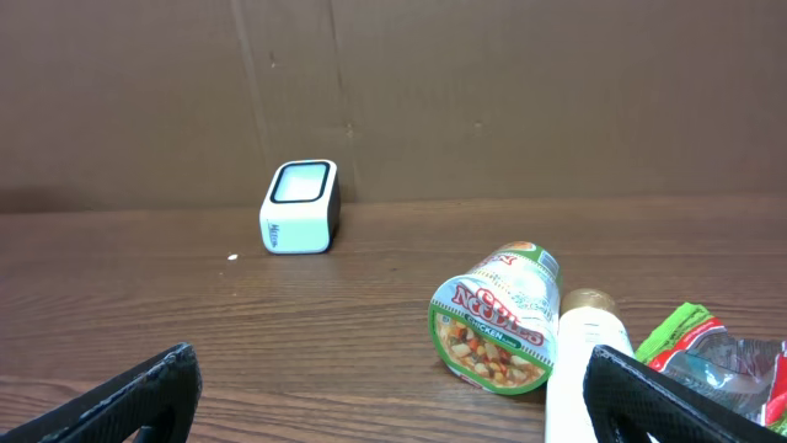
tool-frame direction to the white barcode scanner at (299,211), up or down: down
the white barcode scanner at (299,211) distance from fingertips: 42cm
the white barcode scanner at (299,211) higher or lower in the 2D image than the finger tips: higher
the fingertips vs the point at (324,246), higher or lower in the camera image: lower
